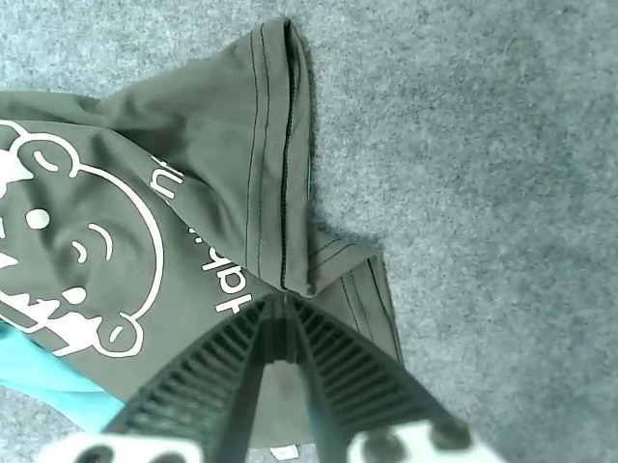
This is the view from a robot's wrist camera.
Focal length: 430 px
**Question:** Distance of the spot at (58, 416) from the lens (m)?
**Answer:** About 0.277 meters.

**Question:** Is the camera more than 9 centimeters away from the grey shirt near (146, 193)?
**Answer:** yes

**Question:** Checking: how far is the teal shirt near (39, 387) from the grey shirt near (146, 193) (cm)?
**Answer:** It comes to 12.7 centimeters.

